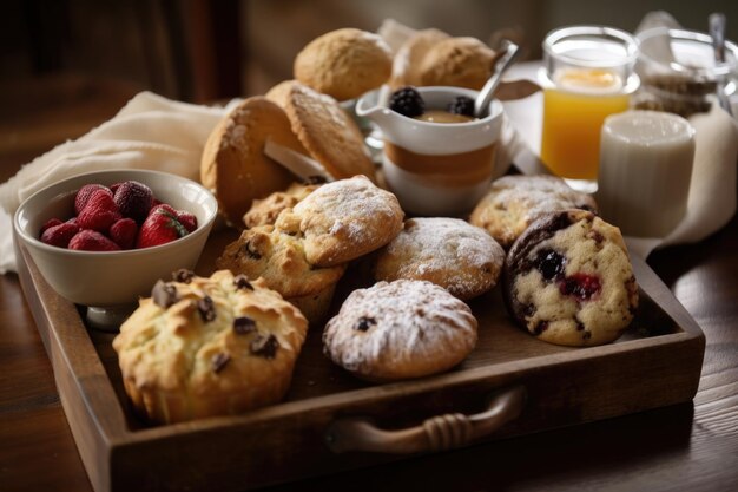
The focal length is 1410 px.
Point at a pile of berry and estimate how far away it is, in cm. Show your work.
Pixel: (118, 220)
Endpoints: (41, 227), (193, 215)
Apparent size = √((193 - 41)² + (227 - 215)²) = 152 px
True size ≈ 8.3 cm
Distance = focal length × true size / apparent size = 1410 × 8.3 / 152 = 77.0 cm
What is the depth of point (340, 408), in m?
0.682
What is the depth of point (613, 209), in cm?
91.1
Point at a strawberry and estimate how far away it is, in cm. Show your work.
Pixel: (159, 228)
Endpoints: (136, 243), (176, 217)
Apparent size = √((176 - 136)² + (243 - 217)²) = 48 px
True size ≈ 2.6 cm
Distance = focal length × true size / apparent size = 1410 × 2.6 / 48 = 76.4 cm
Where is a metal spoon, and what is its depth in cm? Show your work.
Pixel: (719, 54)
Endpoints: (716, 12), (727, 113)
Apparent size = √((727 - 716)² + (113 - 12)²) = 102 px
True size ≈ 7.4 cm
Distance = focal length × true size / apparent size = 1410 × 7.4 / 102 = 102.3 cm
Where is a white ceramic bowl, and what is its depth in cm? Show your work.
Pixel: (112, 268)
Endpoints: (34, 258), (211, 223)
Apparent size = √((211 - 34)² + (258 - 223)²) = 180 px
True size ≈ 9.7 cm
Distance = focal length × true size / apparent size = 1410 × 9.7 / 180 = 76.0 cm
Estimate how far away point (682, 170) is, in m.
0.900
